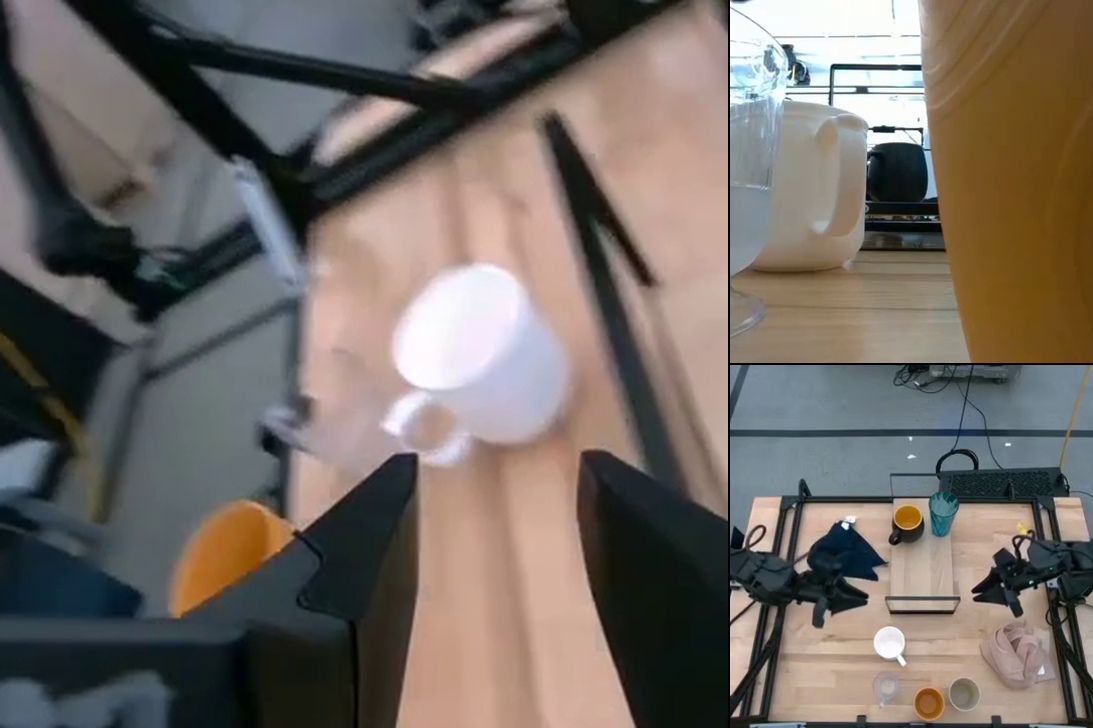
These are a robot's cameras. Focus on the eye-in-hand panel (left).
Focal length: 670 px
Q: depth from camera for the white mug seen at <482, 362>
A. 8 cm
B. 36 cm
C. 4 cm
D. 17 cm
A: B. 36 cm
Q: Please tell me the depth of the spot at <598, 154> as seen from the camera.
A. 53 cm
B. 215 cm
C. 26 cm
D. 107 cm
A: A. 53 cm
Q: does the spot at <723, 409> sit further than 70 cm away from the lens
A. Yes
B. No
A: B. No
Q: From where this photo was taken, how far away is the spot at <343, 158>?
A. 162 cm
B. 76 cm
A: B. 76 cm
Q: I'd like the distance from the camera to the spot at <304, 355>.
A. 32 cm
B. 125 cm
C. 64 cm
D. 16 cm
A: C. 64 cm
Q: depth check: the spot at <133, 390> vs the spot at <381, 372>, which is farther
A. the spot at <381, 372>
B. the spot at <133, 390>
A: B. the spot at <133, 390>
